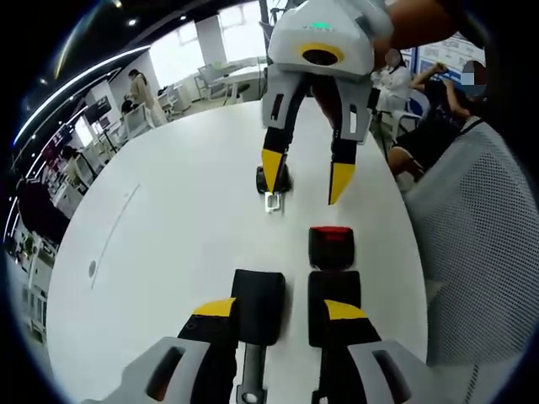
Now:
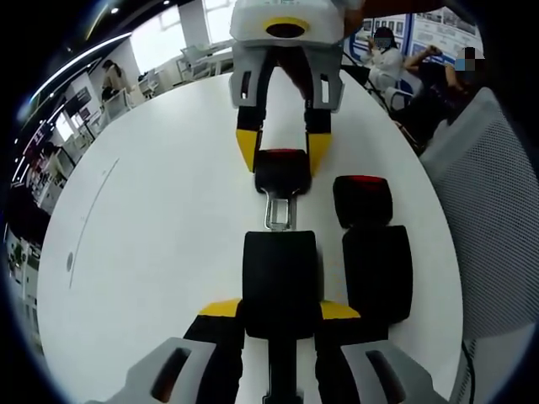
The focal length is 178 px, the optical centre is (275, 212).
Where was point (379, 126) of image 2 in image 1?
[370, 167]
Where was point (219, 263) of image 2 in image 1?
[221, 284]
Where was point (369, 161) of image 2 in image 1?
[352, 205]
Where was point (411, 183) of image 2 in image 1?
[390, 224]
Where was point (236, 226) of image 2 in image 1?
[236, 258]
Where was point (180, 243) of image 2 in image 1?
[194, 266]
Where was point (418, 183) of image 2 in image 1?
[398, 225]
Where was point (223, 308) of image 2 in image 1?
on the gripper
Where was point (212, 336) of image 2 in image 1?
on the gripper
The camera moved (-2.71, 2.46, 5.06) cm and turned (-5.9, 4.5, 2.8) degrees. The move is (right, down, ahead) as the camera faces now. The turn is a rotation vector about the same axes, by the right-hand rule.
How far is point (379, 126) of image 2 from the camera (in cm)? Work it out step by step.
In image 1: (370, 167)
Lens distortion: too large to triangulate
Estimated depth ≈ 23.4 cm
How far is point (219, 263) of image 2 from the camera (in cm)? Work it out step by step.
In image 1: (221, 284)
Lens distortion: too large to triangulate
Estimated depth ≈ 14.5 cm
